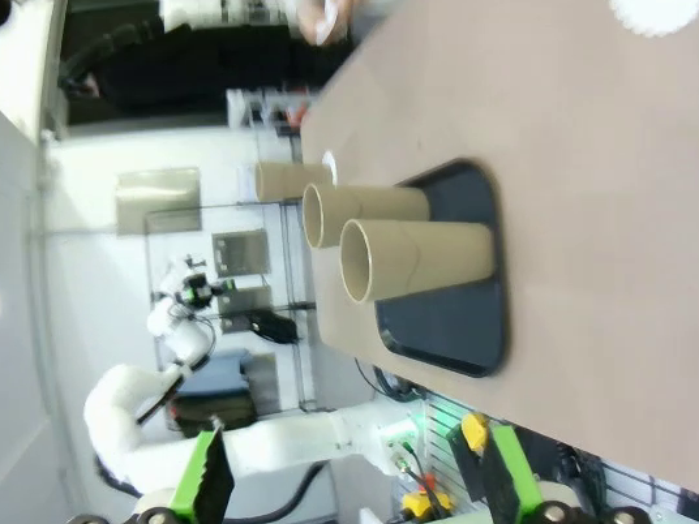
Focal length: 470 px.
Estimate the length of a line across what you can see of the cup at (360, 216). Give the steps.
Real size ≈ 17.0 cm
Endpoints: (303, 216), (428, 216)
Size in the image = 428 − 303 = 125 px
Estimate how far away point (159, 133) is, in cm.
401.3
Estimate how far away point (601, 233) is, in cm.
36.4
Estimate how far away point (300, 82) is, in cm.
242.7
